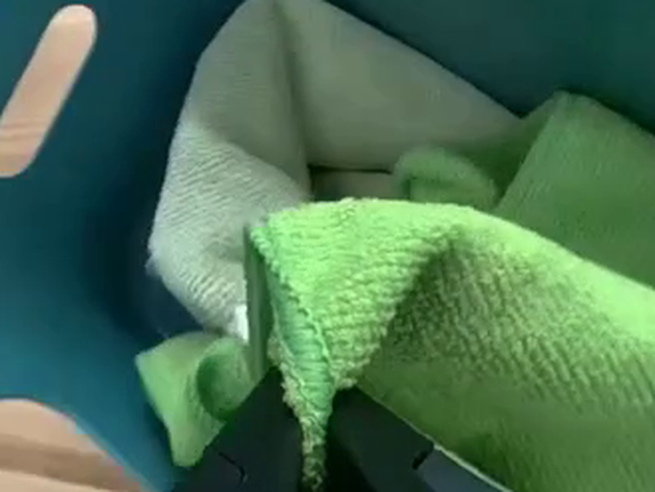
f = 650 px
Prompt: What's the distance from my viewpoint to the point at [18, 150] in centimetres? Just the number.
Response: 31.1

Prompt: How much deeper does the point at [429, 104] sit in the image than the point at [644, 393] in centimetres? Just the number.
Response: 11.1

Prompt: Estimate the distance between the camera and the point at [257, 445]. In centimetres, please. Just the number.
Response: 7.3

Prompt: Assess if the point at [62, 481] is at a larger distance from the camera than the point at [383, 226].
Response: Yes

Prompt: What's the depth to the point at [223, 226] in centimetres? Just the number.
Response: 19.6

